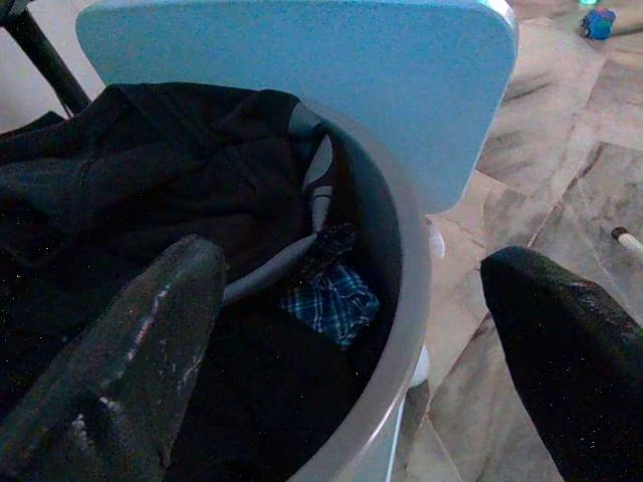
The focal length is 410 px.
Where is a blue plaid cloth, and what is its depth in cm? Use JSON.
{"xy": [336, 305], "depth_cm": 26.2}
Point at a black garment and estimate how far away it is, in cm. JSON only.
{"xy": [573, 345], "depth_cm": 6.9}
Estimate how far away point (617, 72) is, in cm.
107.8
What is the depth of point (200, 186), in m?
0.261
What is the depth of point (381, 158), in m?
0.250
